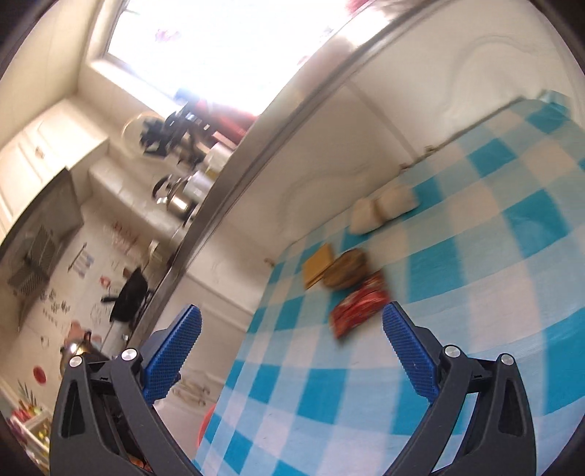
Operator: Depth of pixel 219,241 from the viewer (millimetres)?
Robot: 589 millimetres
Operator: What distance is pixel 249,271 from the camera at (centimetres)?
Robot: 66.0 centimetres
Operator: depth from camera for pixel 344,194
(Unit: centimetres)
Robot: 38.3 centimetres
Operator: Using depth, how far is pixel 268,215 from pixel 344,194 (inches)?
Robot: 6.7 inches
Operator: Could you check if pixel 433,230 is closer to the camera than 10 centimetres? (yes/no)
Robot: No
